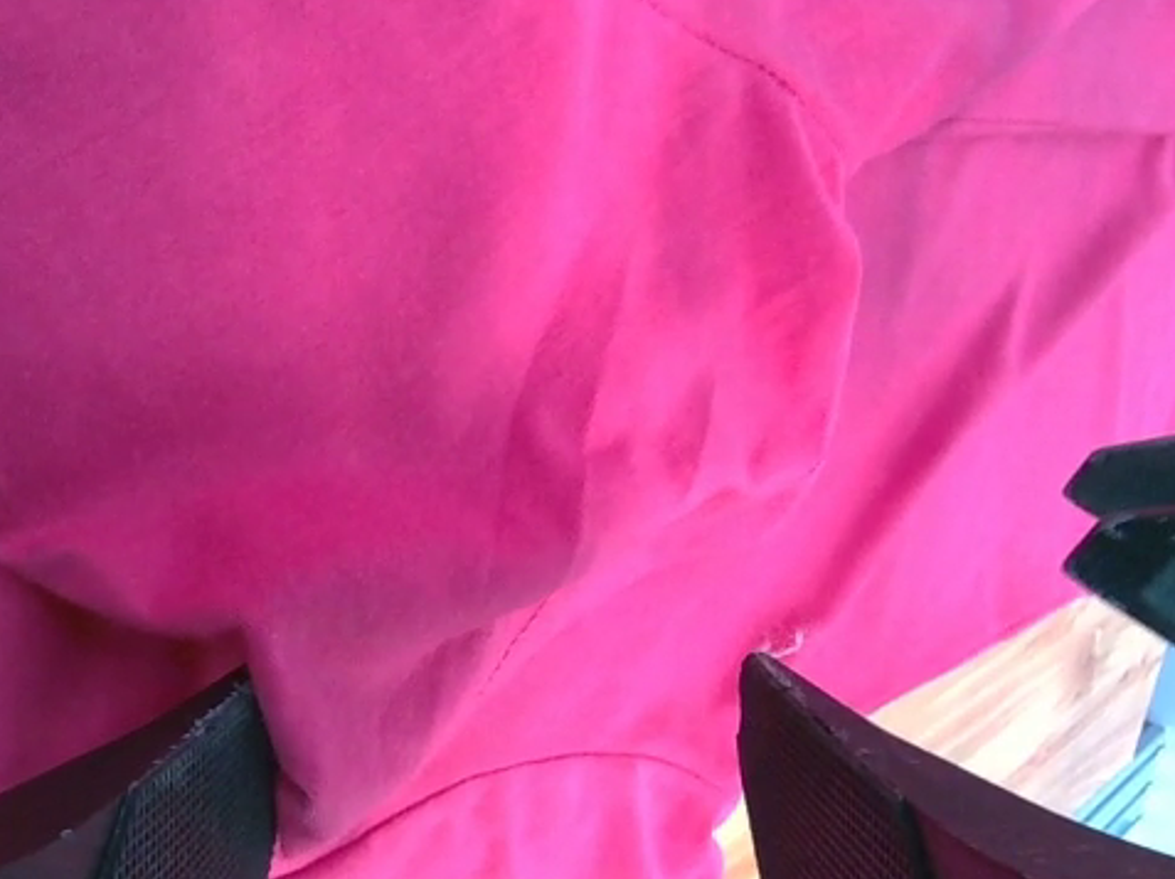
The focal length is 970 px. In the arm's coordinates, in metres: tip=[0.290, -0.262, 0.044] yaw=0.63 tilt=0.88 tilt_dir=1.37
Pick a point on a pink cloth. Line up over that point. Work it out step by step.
Pink cloth: at (474, 350)
Going straight down, the gripper lands at: (442, 652)
Gap right in the picture ≈ 0.010 m
Gap up in the picture ≈ 0.048 m
Picture right, in the arm's axes = (cos(yaw), sin(yaw)) = (cos(0.63), sin(0.63)) = (0.808, 0.589)
Picture up, in the arm's axes = (-sin(yaw), cos(yaw)) = (-0.589, 0.808)
Move = gap right · picture right + gap up · picture up = 0.010 · (0.808, 0.589) + 0.048 · (-0.589, 0.808) = (-0.020, 0.045) m
Target = tip + move = (0.290, -0.262) + (-0.020, 0.045) = (0.270, -0.217) m
Length of the move = √((-0.020)² + 0.045²) = 0.049 m
Lined up before moving (within 0.02 m)? 0.049 ≥ 0.02, so no
